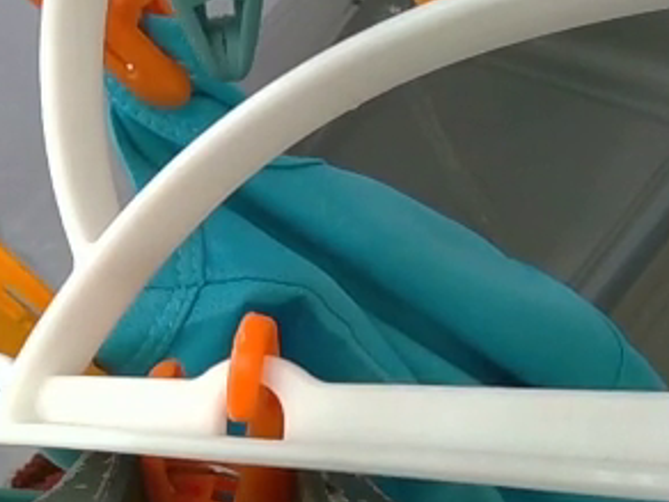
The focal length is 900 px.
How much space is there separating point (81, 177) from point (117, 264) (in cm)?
1.5

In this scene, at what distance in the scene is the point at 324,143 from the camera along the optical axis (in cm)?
83.9

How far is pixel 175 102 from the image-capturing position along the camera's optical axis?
0.191m

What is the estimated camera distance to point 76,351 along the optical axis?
0.377ft

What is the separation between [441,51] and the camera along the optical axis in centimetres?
9.8

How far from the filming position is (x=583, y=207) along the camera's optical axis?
2.228 feet

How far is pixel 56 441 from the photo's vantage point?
110mm

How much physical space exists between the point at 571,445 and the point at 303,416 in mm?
29

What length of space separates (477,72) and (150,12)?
65.4 centimetres

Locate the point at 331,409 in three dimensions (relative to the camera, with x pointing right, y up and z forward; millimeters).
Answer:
(0, -18, 101)

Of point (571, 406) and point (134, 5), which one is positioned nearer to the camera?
point (571, 406)

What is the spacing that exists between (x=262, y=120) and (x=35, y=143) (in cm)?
71.9

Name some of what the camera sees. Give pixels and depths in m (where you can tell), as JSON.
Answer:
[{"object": "hanger", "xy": [477, 429]}, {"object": "orange clip", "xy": [250, 372], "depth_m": 0.103}]

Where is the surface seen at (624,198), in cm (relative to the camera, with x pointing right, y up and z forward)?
(20.7, 3.7, 67.1)

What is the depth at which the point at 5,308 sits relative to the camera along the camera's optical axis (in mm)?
160

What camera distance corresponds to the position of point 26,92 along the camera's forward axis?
75.6 centimetres

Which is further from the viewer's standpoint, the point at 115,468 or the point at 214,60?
the point at 214,60

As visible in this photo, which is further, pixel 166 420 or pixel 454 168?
pixel 454 168
